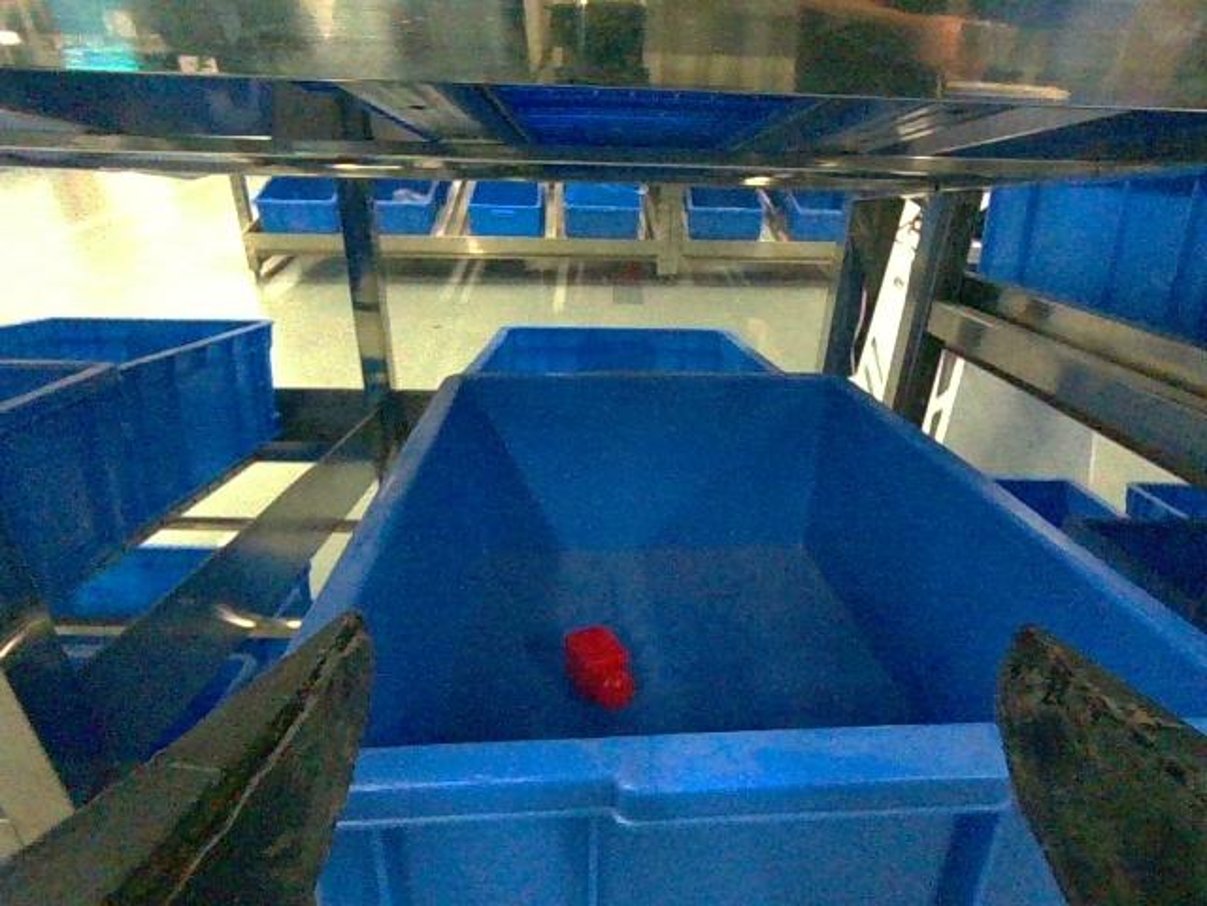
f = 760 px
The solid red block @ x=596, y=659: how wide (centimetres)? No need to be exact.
Close to 4 centimetres.

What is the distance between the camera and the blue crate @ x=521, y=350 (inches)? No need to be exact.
Close to 42 inches.

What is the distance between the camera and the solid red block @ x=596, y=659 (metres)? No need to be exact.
0.50 metres or so.

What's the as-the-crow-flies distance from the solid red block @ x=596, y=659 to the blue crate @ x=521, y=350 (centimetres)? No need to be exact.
65 centimetres or so.

